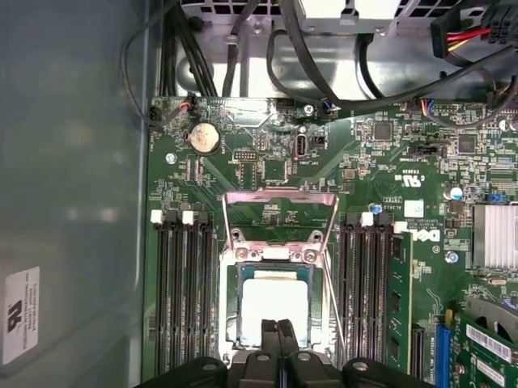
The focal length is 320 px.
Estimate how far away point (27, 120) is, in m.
0.109
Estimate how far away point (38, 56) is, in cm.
11.2
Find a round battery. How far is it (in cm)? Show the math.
Pixel: (203, 137)
Edge pixels: (193, 127), (216, 149)
Span in pixels = sqrt((216 - 193)**2 + (149 - 127)**2) = 32 px
Physical span ~ 2.2 cm
Depth = focal length * physical span / span in pixels = 320 * 2.2 / 32 = 22.0 cm
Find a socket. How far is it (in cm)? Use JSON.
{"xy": [239, 307], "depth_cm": 21.7}
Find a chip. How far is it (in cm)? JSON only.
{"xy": [275, 295], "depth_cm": 21.1}
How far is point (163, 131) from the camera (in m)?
0.224
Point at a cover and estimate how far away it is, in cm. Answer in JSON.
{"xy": [278, 196], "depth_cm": 22.1}
